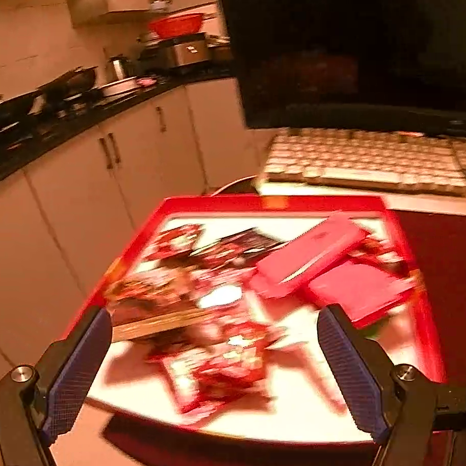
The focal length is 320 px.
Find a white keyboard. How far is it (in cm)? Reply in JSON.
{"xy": [420, 173], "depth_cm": 34.4}
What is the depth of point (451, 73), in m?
0.328
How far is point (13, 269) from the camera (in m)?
0.757
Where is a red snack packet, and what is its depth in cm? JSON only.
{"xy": [173, 242], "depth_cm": 30.1}
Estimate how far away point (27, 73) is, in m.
1.204
